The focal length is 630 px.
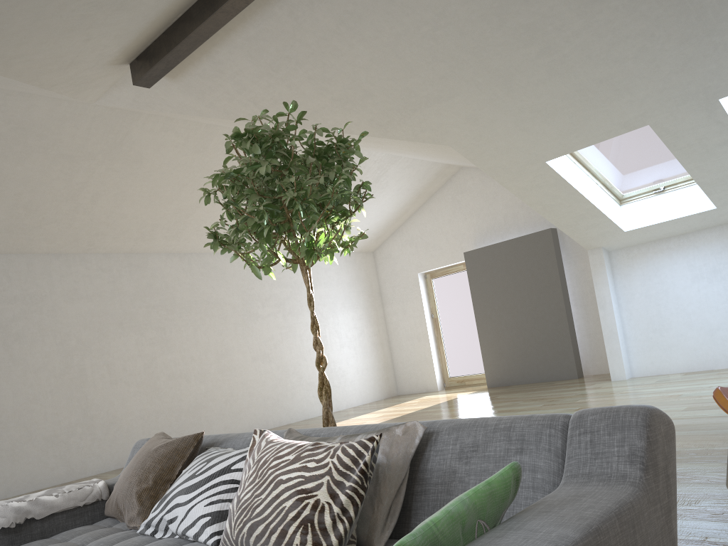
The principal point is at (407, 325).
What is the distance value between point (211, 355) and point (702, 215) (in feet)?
22.0

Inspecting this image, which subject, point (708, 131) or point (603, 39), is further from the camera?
point (708, 131)

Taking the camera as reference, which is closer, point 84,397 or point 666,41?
point 666,41

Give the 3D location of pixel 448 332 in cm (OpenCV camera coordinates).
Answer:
(73, 13, 1133)

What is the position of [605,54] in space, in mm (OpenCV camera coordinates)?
(1528, -2094, 4877)

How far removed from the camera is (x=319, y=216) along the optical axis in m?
2.72

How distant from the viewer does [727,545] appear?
2289 mm

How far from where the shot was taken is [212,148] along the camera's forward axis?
735 cm

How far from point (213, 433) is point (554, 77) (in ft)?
21.6

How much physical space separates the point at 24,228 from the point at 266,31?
4090 millimetres

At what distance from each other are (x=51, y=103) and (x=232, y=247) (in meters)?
4.27

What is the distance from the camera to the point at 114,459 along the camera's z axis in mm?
7939

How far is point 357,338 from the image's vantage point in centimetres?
1141

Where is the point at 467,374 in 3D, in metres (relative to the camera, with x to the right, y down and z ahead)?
(1.05, 0.86, 11.14)

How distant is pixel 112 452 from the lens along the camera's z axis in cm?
794

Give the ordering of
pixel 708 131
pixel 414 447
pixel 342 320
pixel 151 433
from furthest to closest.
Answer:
pixel 342 320
pixel 151 433
pixel 708 131
pixel 414 447

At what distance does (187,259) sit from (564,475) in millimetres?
8531

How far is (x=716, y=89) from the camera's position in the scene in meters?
5.15

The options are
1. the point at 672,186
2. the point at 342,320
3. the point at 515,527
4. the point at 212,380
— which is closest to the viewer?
the point at 515,527

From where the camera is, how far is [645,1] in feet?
14.4

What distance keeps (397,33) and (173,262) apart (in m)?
5.40

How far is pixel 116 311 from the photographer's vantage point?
324 inches

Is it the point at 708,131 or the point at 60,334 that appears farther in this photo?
the point at 60,334
